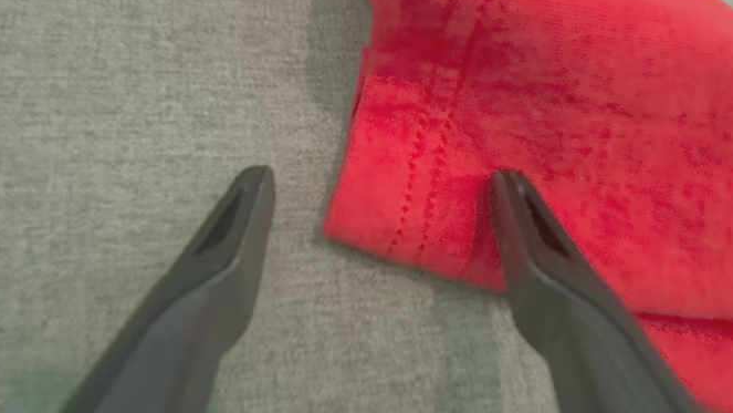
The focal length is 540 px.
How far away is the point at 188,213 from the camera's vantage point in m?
0.100

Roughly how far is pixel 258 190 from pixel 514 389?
0.061 m

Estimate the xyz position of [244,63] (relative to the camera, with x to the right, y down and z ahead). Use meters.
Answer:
(-0.026, -0.031, 0.114)

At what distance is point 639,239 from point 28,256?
0.373 feet

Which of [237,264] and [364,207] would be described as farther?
[364,207]

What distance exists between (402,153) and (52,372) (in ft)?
0.236

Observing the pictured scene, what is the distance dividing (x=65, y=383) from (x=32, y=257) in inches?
0.85

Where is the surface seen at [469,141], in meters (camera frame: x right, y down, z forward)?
(0.021, -0.014, 0.111)

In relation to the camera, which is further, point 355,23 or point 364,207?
point 355,23

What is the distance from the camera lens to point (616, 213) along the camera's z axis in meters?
0.111

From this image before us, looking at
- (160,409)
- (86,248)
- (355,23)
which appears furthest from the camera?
(355,23)

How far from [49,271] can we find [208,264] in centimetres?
3.2

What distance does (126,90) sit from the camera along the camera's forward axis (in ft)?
0.343

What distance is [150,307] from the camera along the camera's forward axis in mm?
74

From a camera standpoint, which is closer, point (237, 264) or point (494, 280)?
point (237, 264)

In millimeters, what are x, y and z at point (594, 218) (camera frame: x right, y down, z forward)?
(46, 2, 111)

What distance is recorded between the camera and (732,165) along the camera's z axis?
10.8cm

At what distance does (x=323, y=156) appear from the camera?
0.111 m

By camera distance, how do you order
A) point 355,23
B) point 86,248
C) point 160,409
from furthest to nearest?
point 355,23, point 86,248, point 160,409

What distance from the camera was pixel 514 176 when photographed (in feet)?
0.333

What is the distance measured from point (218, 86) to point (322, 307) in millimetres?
50

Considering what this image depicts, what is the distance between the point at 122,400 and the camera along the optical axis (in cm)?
6.4

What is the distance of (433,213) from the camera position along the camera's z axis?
10.7 cm
